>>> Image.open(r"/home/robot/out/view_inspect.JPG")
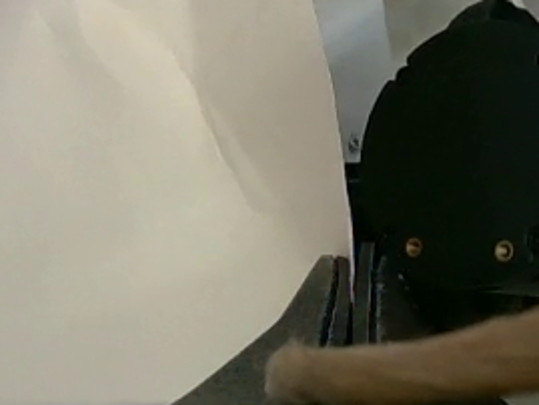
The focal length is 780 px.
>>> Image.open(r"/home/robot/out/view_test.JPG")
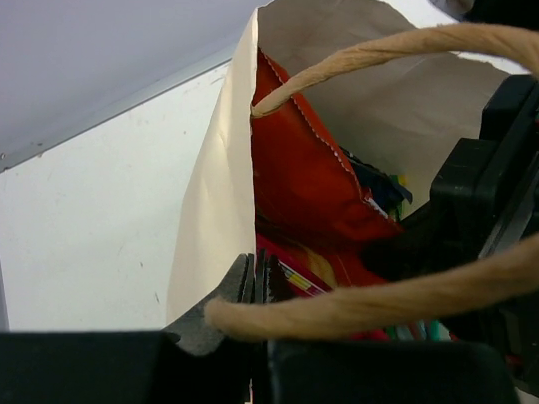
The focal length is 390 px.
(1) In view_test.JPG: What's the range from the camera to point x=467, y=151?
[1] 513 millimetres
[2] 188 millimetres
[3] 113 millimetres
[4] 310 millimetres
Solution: [3] 113 millimetres
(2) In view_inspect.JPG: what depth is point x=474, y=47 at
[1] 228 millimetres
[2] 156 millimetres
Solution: [2] 156 millimetres
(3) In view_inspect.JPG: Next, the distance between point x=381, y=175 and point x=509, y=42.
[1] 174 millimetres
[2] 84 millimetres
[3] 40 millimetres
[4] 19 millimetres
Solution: [3] 40 millimetres
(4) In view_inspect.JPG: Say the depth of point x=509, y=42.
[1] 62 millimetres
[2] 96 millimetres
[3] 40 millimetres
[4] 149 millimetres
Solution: [4] 149 millimetres
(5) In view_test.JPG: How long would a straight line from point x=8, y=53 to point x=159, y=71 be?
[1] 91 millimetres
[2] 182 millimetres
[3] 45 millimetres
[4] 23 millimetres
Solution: [2] 182 millimetres
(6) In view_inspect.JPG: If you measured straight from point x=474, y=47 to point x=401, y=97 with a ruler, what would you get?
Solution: 20 millimetres
